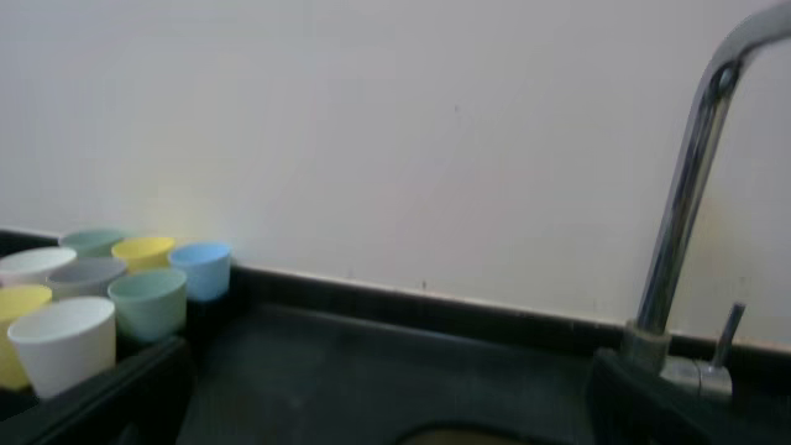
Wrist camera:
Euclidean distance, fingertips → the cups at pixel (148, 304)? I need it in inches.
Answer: 16.0 inches.
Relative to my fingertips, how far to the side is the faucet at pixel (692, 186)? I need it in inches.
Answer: Right 9.4 inches.
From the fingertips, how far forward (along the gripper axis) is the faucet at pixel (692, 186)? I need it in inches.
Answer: 9.2 inches.
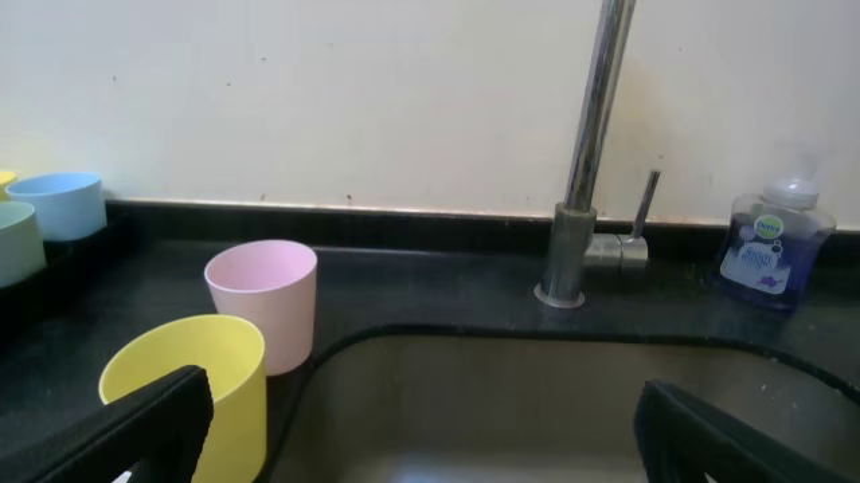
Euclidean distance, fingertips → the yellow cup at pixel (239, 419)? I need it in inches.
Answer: 6.3 inches.
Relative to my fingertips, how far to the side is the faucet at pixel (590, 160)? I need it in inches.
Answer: Right 5.1 inches.
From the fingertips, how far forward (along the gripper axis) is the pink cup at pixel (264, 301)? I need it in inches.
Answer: 6.3 inches.
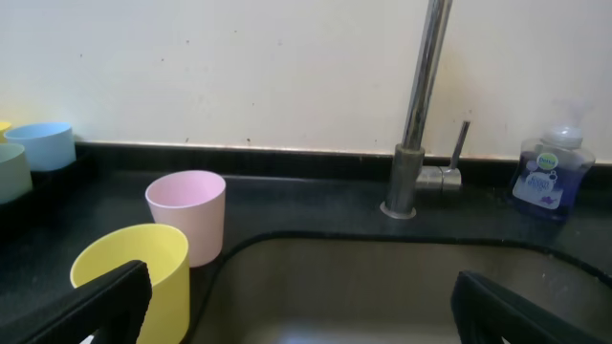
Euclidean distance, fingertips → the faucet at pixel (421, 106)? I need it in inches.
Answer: 12.5 inches.
